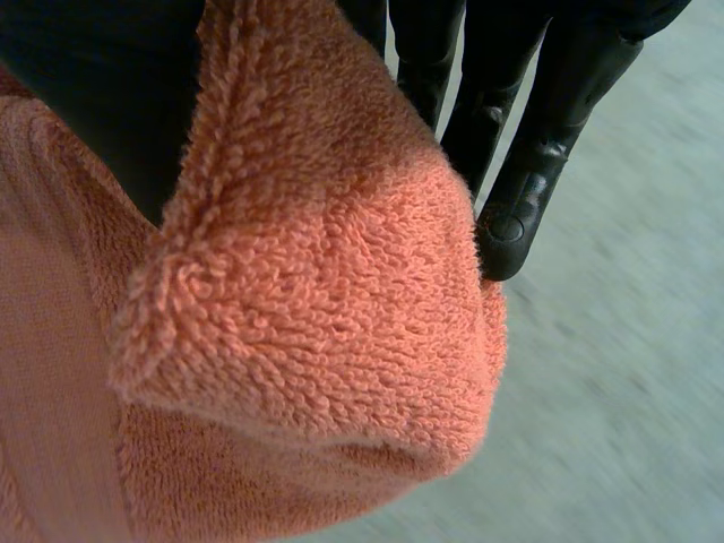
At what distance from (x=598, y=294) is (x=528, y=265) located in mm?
93

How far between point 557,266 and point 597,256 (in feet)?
0.178

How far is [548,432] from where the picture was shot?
51.5cm

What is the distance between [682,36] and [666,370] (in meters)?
0.452

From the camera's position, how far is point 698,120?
585 mm

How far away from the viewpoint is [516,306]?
53.8 centimetres

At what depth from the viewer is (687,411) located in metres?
0.522

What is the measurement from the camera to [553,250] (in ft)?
1.808

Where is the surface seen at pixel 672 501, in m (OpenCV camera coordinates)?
(0.359, 0.267, 0.504)

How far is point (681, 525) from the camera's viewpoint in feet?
1.641

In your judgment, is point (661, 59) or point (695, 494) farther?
point (661, 59)

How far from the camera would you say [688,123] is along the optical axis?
1.915 ft

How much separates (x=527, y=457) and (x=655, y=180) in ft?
1.265

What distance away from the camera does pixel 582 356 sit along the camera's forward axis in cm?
53.0

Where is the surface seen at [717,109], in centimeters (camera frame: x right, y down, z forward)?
(48.0, -21.2, 58.9)

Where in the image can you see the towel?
(318,341)
